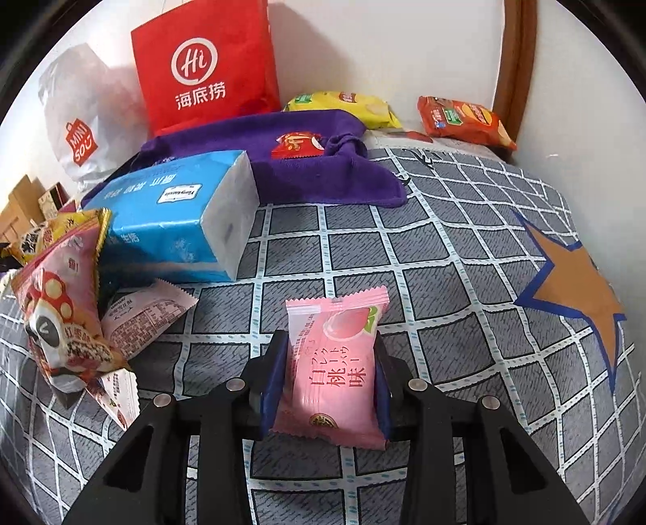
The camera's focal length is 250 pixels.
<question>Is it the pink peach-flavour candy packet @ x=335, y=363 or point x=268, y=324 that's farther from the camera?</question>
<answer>It would be point x=268, y=324.</answer>
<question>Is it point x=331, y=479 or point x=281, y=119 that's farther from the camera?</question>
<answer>It would be point x=281, y=119.</answer>
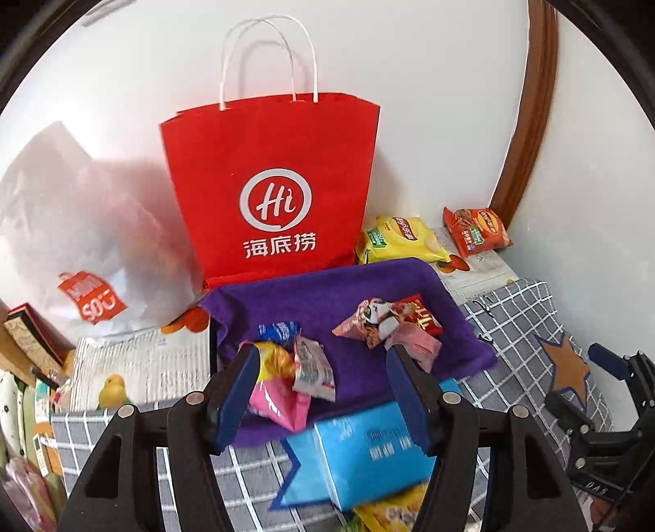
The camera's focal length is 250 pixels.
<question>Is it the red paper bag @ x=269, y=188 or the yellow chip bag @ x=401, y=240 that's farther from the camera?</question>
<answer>It would be the yellow chip bag.</answer>
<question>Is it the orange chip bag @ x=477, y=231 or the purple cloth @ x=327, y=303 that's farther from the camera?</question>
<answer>It would be the orange chip bag.</answer>
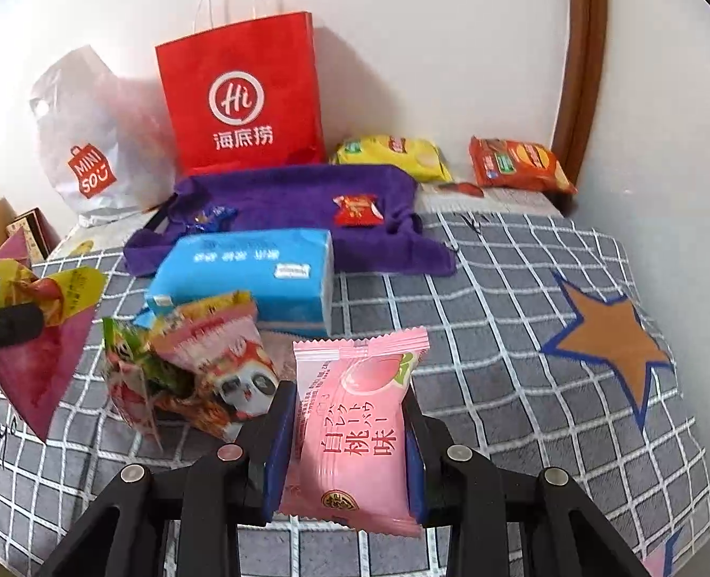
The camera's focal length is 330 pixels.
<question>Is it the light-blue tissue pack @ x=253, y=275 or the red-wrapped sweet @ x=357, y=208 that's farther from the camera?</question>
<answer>It would be the red-wrapped sweet.</answer>
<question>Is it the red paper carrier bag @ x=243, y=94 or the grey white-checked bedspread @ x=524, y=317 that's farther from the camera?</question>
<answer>It would be the red paper carrier bag.</answer>
